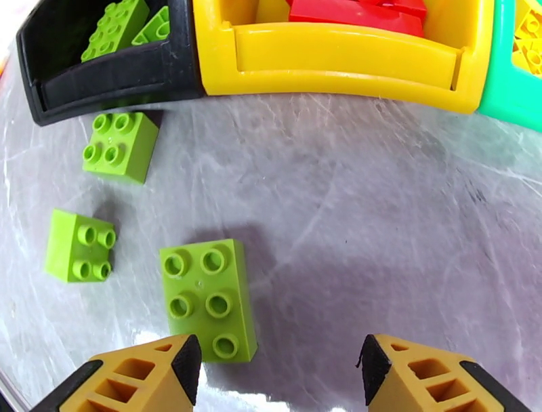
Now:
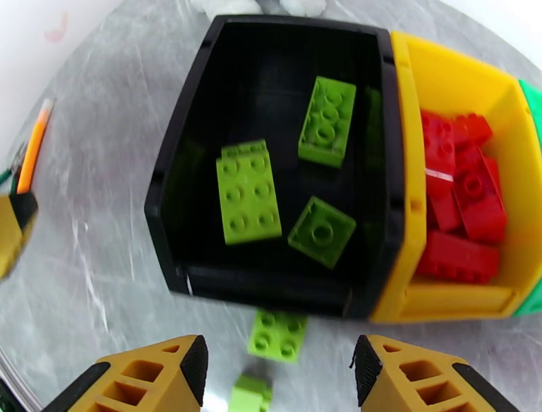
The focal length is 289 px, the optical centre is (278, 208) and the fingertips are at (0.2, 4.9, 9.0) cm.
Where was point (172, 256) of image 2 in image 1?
[30, 76]
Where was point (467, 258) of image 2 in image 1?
[359, 15]
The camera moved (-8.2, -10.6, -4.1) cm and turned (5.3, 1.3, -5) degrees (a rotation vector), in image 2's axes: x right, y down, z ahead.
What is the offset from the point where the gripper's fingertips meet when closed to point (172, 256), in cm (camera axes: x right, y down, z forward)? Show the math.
In image 1: (30, 76)
Lens distortion: too large to triangulate
Estimated depth: about 14.1 cm
Right of the camera: about -5.5 cm
Down from the camera: about 2.5 cm
Offset = (right, down, depth) - fingertips = (-5.5, 2.5, 14.1) - (0.2, 4.9, 9.0) = (-5.7, -2.4, 5.1) cm
Between the fingers? no
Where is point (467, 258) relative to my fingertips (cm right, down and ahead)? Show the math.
In image 1: (359, 15)
Lens distortion: too large to triangulate
Estimated depth: about 15.2 cm
Right of the camera: about 12.3 cm
Down from the camera: about 3.3 cm
Offset = (right, down, depth) - fingertips = (12.3, 3.3, 15.2) - (0.2, 4.9, 9.0) = (12.1, -1.6, 6.2) cm
Between the fingers? no
